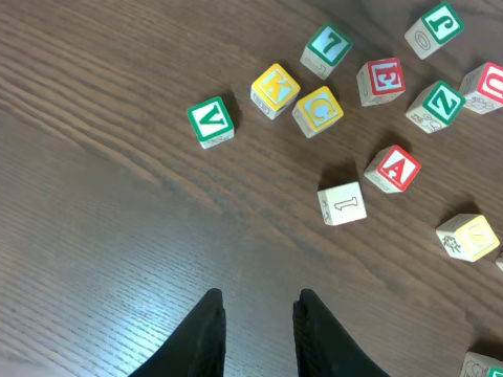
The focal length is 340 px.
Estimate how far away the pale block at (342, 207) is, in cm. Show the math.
Actual size ~ 3.0 cm
Opposite edges: (337, 186), (346, 221)
Size in the image = sqrt((346 - 337)**2 + (221 - 186)**2) = 36 px
Depth = focal length * actual size / size in the image = 340 * 3.0 / 36 = 28.3 cm
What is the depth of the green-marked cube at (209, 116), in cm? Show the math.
Actual size ~ 3.3 cm
Opposite edges: (203, 103), (220, 141)
Size in the image = sqrt((220 - 203)**2 + (141 - 103)**2) = 42 px
Depth = focal length * actual size / size in the image = 340 * 3.3 / 42 = 26.7 cm
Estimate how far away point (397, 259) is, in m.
0.308
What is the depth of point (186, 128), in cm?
30.4
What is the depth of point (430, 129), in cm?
30.7
